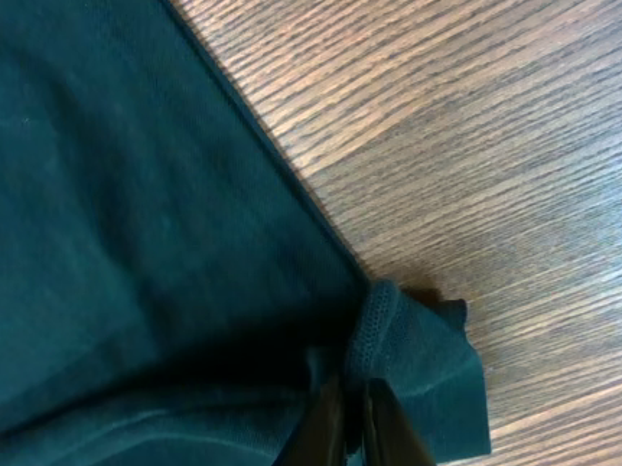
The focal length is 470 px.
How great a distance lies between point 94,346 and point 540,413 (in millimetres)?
173

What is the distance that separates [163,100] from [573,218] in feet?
0.451

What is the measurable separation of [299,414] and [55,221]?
113 mm

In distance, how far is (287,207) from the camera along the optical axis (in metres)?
0.159

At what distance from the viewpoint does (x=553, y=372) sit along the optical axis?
0.535 ft

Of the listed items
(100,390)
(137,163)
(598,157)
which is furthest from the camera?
(100,390)

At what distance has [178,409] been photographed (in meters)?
0.192

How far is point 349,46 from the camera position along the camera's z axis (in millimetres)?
139

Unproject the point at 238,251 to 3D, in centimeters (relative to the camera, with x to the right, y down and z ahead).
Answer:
(-2.4, 0.6, 16.7)

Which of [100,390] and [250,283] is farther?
[100,390]

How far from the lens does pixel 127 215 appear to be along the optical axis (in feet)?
0.554

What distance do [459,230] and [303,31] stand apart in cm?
8.0

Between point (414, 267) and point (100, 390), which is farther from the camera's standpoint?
point (100, 390)

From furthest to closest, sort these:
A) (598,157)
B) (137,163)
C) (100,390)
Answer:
(100,390) → (137,163) → (598,157)

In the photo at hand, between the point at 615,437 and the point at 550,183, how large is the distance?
0.350 feet

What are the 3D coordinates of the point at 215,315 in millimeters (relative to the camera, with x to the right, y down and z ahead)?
(-34, 30, 177)

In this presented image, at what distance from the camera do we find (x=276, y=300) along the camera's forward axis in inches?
6.70

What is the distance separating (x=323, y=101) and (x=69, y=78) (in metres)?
0.082

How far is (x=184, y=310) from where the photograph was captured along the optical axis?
17.9 centimetres

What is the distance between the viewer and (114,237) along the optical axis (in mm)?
172

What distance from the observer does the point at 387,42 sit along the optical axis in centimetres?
13.7

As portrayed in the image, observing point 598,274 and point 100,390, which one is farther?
point 100,390

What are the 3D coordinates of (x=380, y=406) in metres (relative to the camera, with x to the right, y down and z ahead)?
(0.011, 0.028, 0.076)
